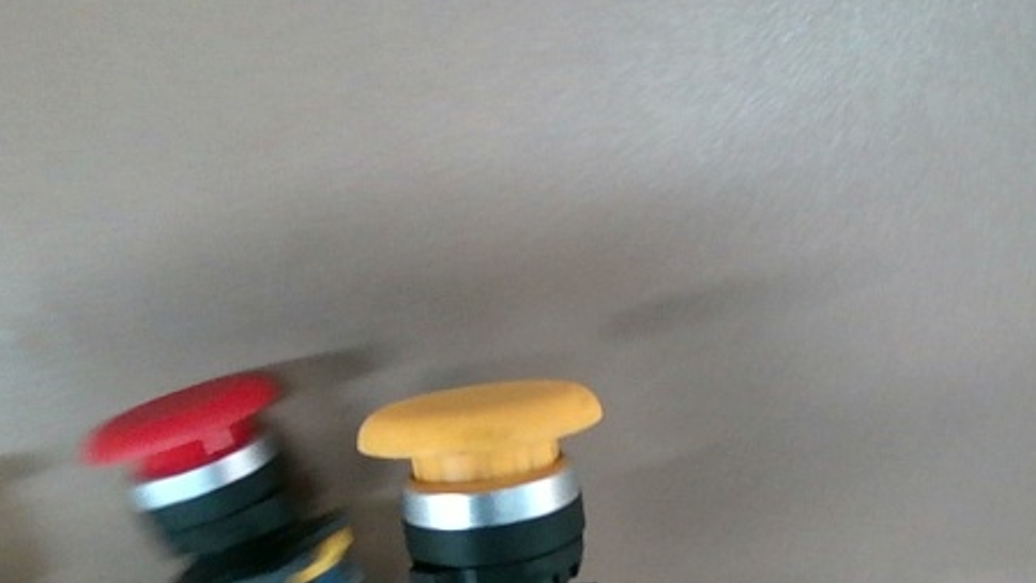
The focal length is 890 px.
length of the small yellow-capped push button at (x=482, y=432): 3.5 cm
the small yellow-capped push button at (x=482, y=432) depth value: 13.9 cm
